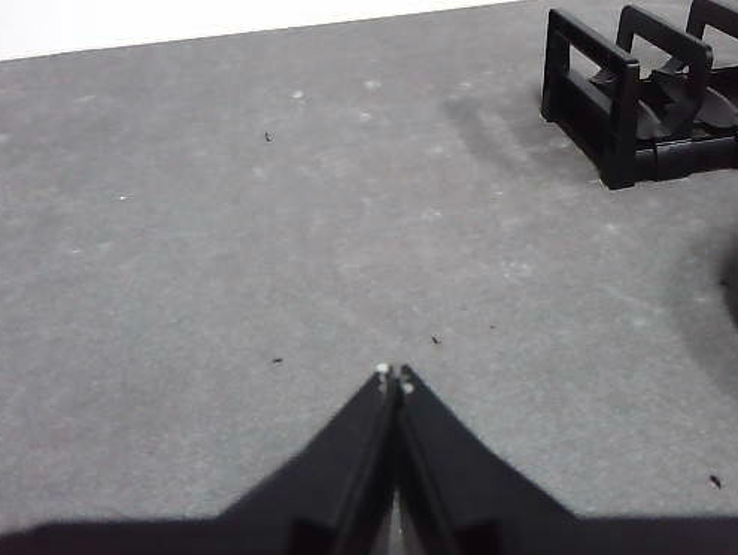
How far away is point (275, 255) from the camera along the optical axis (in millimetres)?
373

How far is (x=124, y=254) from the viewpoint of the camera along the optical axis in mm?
386

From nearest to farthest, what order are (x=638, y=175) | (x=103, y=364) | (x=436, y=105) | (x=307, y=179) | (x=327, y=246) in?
(x=103, y=364) < (x=327, y=246) < (x=638, y=175) < (x=307, y=179) < (x=436, y=105)

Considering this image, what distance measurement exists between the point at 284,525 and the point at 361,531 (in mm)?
38

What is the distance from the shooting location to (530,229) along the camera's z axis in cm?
37.6

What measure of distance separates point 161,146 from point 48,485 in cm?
29.2

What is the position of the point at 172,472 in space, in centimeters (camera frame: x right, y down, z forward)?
(-7.5, 7.4, 26.4)

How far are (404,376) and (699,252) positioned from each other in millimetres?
276

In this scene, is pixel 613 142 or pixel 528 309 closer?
pixel 528 309

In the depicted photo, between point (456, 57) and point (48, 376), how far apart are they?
44.5 centimetres

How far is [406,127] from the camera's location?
1.624 ft

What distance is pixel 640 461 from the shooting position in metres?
0.249

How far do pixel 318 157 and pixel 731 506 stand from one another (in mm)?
326

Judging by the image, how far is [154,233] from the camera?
1.316 ft

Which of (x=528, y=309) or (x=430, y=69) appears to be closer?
(x=528, y=309)

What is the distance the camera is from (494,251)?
1.185ft

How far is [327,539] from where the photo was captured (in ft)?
0.235

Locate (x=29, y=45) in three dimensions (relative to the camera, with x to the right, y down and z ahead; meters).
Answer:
(-0.341, -0.234, 0.690)

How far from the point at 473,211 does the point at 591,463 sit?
0.181 meters

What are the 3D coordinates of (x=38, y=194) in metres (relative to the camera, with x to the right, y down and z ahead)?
(-0.215, -0.054, 0.450)

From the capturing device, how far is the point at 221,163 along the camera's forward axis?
46.7 cm

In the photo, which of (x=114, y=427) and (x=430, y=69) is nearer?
(x=114, y=427)

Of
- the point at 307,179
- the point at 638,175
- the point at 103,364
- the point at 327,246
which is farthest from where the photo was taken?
the point at 307,179
